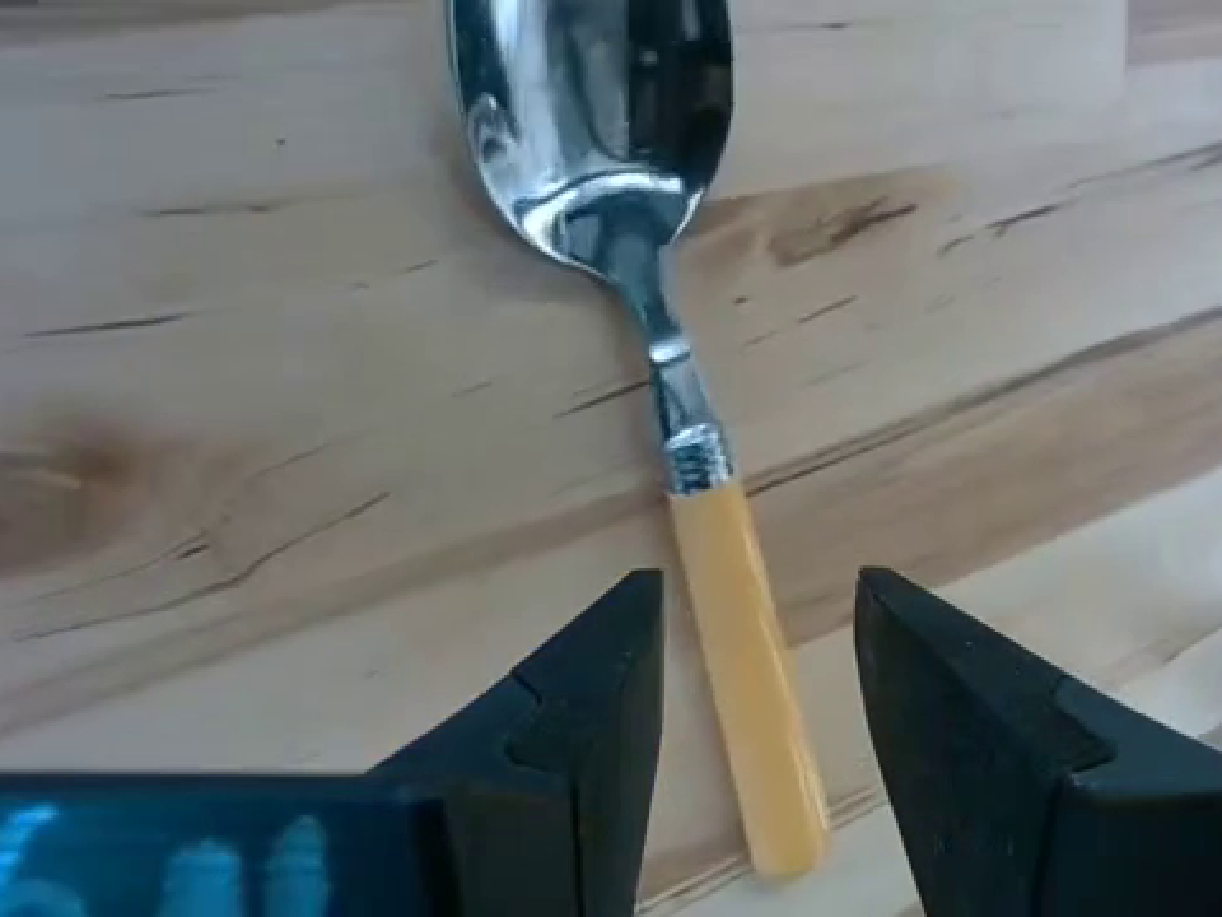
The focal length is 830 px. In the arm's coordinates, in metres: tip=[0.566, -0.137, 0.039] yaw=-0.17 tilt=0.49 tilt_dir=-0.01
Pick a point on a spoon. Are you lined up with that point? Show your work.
Spoon: at (591, 77)
Where the gripper would land: (643, 518)
Offset right in the picture ≈ -0.009 m
Offset up in the picture ≈ 0.070 m
Picture right, in the arm's axes = (cos(yaw), sin(yaw)) = (cos(-0.17), sin(-0.17)) = (0.986, -0.169)
Picture up, in the arm's axes = (-sin(yaw), cos(yaw)) = (0.169, 0.986)
Move = offset right * picture right + offset up * picture up = -0.009 * (0.986, -0.169) + 0.070 * (0.169, 0.986) = (0.003, 0.071) m
Goal = tip + move = (0.566, -0.137) + (0.003, 0.071) = (0.569, -0.066) m
Distance to move = sqrt(0.003^2 + 0.071^2) = 0.071 m
Lined up (within 0.02 m)? 0.071 >= 0.02, so no
